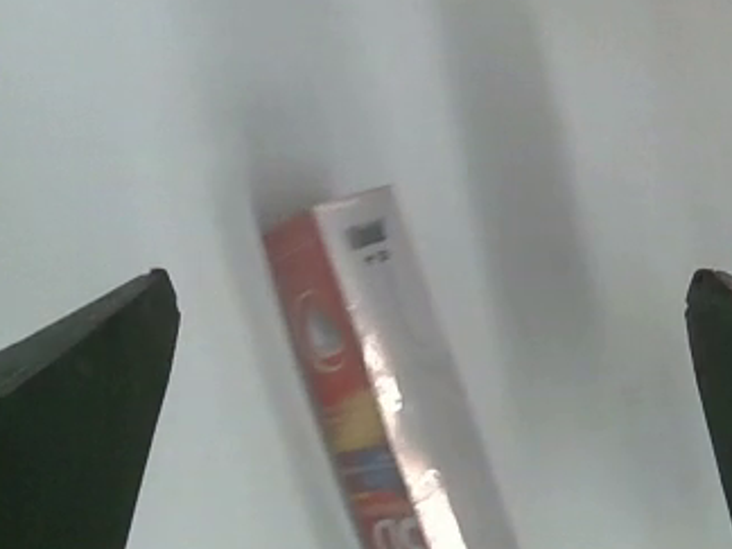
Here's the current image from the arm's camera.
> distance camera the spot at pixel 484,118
0.478 m from the camera.
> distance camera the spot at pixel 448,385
0.371 m from the camera.
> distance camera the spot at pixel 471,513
0.365 m from the camera.
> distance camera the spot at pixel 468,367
0.443 m from the camera.
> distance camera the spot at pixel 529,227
0.480 m from the camera.
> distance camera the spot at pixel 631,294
0.508 m from the camera.
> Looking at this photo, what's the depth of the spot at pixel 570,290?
I'd say 0.486 m.
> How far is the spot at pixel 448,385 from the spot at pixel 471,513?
It comes to 0.052 m.
